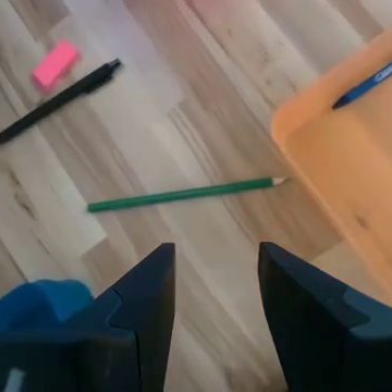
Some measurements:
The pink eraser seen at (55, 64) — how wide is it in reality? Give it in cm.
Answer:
2.6 cm
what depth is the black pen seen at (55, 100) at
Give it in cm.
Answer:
32.3 cm
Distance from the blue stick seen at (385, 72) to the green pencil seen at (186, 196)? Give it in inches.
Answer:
7.2 in
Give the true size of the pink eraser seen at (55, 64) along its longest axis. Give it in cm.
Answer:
5.0 cm
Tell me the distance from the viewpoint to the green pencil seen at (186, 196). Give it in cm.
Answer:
30.1 cm
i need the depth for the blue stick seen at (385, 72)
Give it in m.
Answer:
0.269 m
